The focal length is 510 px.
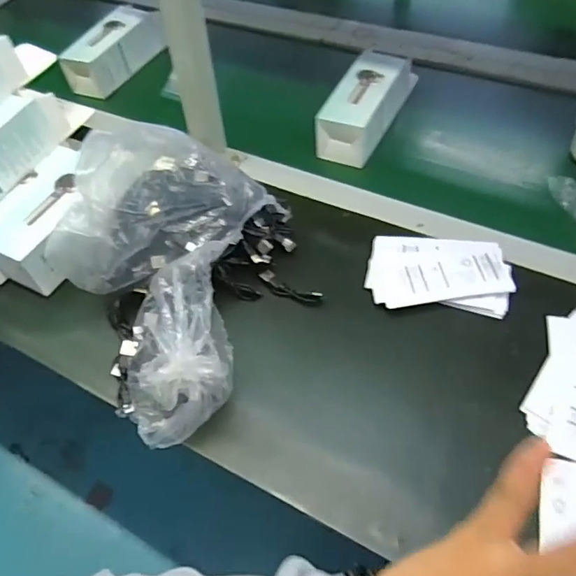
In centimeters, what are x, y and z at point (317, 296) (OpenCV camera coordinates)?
(2.9, 0.9, 49.5)

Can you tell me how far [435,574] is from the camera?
21.8cm

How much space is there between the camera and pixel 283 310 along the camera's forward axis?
1.635 ft

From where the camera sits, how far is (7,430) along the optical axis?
4.121 ft

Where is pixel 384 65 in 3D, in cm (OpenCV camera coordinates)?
(12.6, -29.2, 66.2)

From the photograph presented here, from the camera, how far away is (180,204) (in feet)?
1.515

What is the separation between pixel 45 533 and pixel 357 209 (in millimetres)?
1043

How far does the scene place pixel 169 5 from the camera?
50.2cm

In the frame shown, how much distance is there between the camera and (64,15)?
126.8 cm

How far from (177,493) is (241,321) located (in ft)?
2.535

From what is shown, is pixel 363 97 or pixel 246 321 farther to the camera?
pixel 363 97

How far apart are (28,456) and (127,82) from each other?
915mm

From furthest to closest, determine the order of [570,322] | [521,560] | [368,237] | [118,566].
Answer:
[118,566] > [368,237] > [570,322] > [521,560]

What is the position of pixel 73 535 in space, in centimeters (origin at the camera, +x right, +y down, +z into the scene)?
(-47.6, 54.9, 111.9)

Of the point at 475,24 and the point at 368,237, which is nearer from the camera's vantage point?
the point at 368,237

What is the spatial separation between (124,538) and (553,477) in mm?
997

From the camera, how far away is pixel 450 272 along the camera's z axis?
487 millimetres

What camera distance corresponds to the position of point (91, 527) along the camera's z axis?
1122 mm

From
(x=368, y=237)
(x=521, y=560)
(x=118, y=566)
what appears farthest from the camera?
(x=118, y=566)

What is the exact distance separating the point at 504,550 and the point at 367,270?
32.6 centimetres

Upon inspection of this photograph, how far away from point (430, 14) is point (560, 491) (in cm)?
108.8

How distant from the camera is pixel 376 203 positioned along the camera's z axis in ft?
1.924

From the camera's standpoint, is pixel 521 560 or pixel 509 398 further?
pixel 509 398
